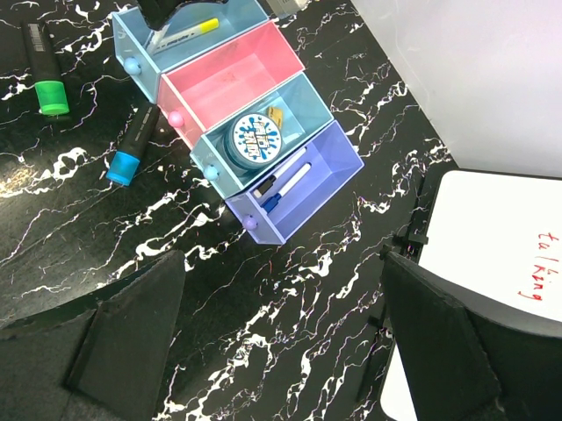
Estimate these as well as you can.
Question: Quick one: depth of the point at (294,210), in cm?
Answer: 48.0cm

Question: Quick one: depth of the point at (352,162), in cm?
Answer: 47.6cm

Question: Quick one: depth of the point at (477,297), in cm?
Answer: 9.2cm

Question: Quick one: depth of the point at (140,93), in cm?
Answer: 42.2cm

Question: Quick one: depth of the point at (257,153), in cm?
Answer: 39.9cm

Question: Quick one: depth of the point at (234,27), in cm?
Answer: 47.9cm

